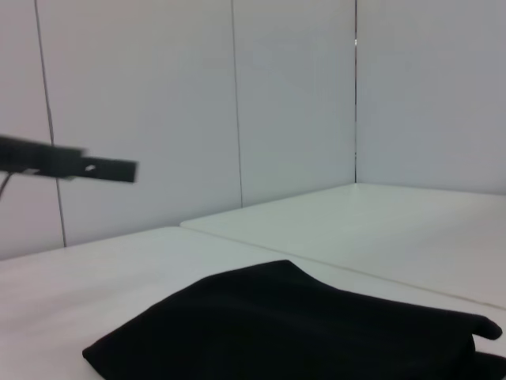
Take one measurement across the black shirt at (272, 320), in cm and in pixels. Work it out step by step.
Physical size ≈ 32.8 cm
Edge pixels: (130, 320), (489, 320)
Size in the image = 489 - 130 = 359 px
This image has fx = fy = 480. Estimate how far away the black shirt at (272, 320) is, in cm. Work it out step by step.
Depth = focal length · physical size / size in the image = 480 · 32.8 / 359 = 43.9 cm
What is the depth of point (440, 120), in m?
1.109
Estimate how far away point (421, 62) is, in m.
1.123
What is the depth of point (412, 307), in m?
0.446
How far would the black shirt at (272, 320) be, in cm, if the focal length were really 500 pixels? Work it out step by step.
Depth = focal length · physical size / size in the image = 500 · 32.8 / 359 = 45.7 cm
